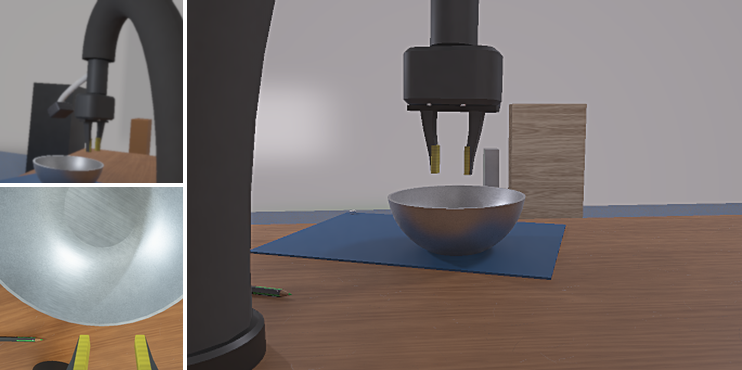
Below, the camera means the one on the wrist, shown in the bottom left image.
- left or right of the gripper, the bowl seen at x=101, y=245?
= left
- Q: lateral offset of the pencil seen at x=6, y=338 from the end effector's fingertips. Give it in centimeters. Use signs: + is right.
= -15.5
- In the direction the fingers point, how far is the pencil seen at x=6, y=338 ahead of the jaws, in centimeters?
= 9.7
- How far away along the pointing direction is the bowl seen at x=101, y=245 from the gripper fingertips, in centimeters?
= 8.8
